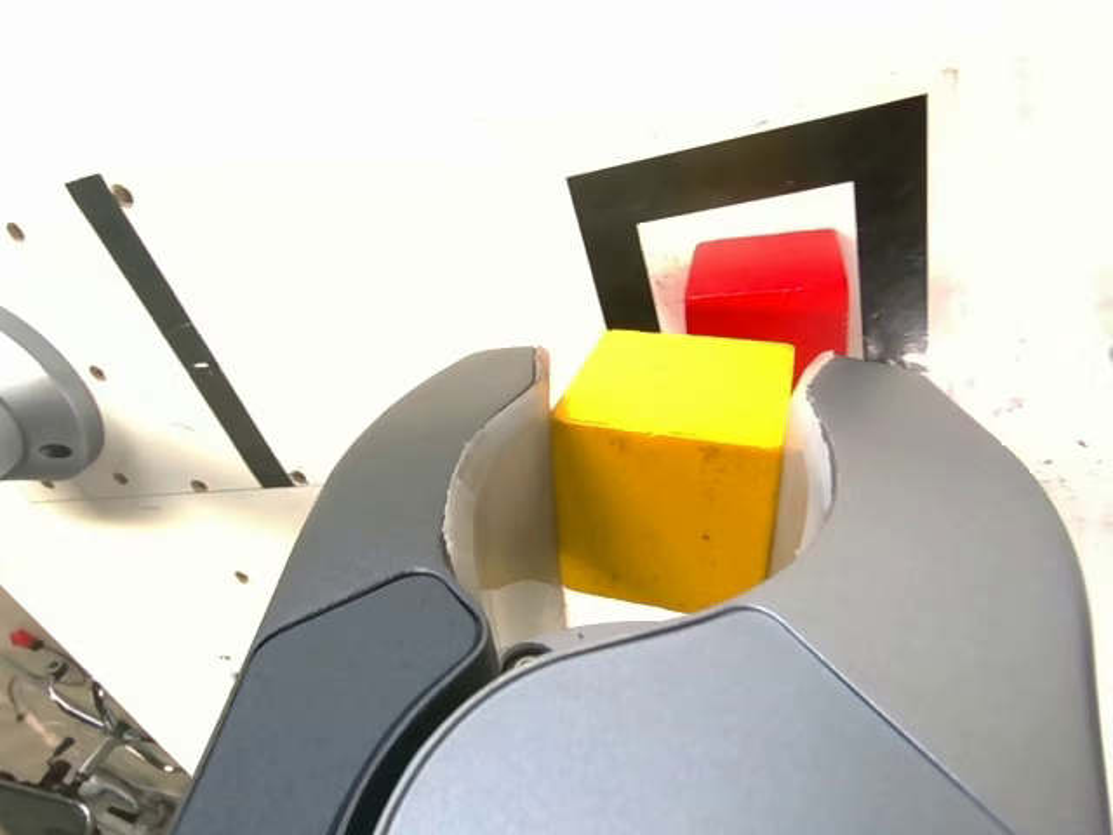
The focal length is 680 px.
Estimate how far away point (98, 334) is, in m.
0.296
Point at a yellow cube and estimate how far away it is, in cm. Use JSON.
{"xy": [658, 453], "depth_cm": 11.2}
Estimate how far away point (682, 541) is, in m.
0.117
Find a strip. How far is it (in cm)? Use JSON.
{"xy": [91, 192], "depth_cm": 25.3}
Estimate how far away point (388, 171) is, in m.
0.218
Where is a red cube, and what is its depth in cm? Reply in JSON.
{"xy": [771, 287], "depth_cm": 16.9}
